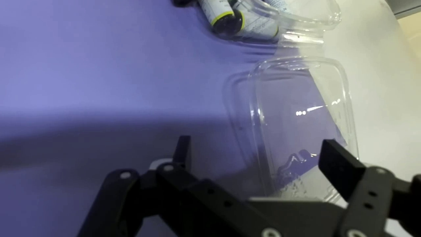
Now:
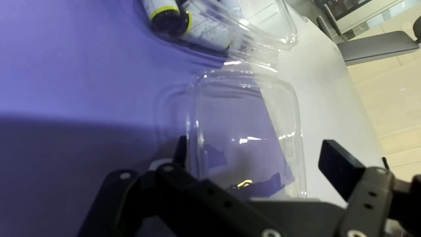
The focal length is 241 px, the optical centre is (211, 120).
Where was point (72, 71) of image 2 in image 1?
[170, 78]
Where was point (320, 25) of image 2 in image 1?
out of view
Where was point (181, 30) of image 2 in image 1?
[237, 30]
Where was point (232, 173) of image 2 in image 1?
[290, 143]
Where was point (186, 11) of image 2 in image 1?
[239, 12]
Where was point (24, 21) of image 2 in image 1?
[137, 48]
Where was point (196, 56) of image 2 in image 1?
[249, 47]
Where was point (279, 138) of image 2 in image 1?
[328, 109]
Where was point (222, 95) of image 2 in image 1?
[274, 78]
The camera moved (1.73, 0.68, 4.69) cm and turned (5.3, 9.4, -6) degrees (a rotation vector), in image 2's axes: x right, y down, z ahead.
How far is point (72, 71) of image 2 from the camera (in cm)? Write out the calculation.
In image 1: (170, 78)
Lens distortion: small
Corrected for the turn = (170, 78) rotated by (-5.3, -9.4, 6) degrees = (132, 93)
Shift in x = 132 - 72 = 60 px
Pixels from centre = 132 - 211 = -79 px
Depth = (focal length * move right - pixels from centre * move ahead) / shift = (241 * 1.73 - (-79) * 4.69) / 60 = (416.93 - (-370.51)) / 60 = 787.44 / 60 = 13.1 cm
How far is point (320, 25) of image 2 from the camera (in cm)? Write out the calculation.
In image 1: out of view, so can't triangulate
Depth: about 119.1 cm
